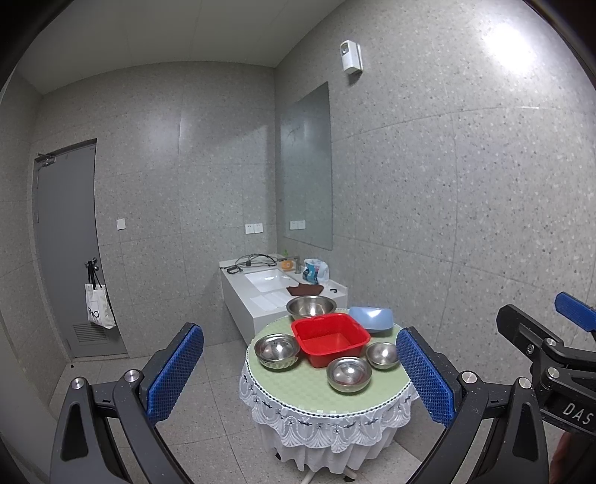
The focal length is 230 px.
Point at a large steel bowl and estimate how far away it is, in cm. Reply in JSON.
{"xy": [311, 306], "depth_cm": 98.6}
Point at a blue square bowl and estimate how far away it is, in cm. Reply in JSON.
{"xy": [373, 318], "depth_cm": 85.5}
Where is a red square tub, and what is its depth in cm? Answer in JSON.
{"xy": [330, 337], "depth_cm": 83.8}
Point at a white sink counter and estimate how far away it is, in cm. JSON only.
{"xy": [255, 292], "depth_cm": 149.0}
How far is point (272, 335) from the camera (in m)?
0.736
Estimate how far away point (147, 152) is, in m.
1.566
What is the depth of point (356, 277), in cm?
132.8
